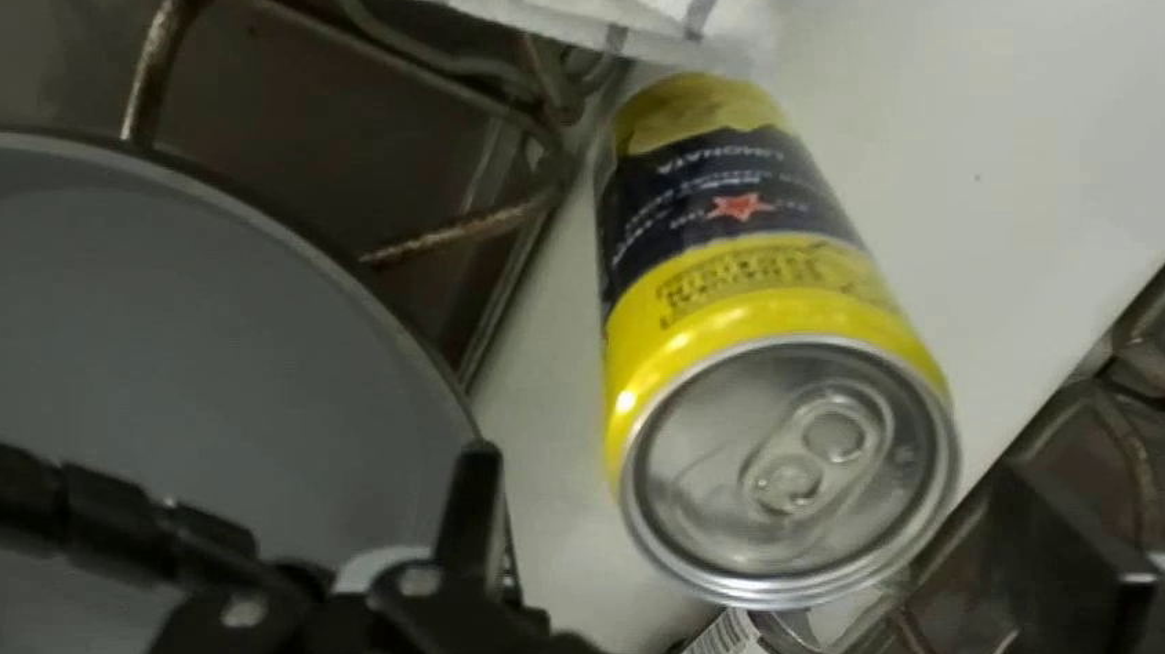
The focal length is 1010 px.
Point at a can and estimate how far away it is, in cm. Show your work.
Location: (779, 422)
Opposite edges: (606, 388), (888, 290)
Size in the image = sqrt((888 - 606)^2 + (388 - 290)^2) = 299 px
Actual size ≈ 4.9 cm
Distance from the camera = focal length * actual size / size in the image = 1010 * 4.9 / 299 = 16.6 cm
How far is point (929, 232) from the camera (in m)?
0.29
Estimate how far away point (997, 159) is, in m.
0.28
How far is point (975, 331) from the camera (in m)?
0.30
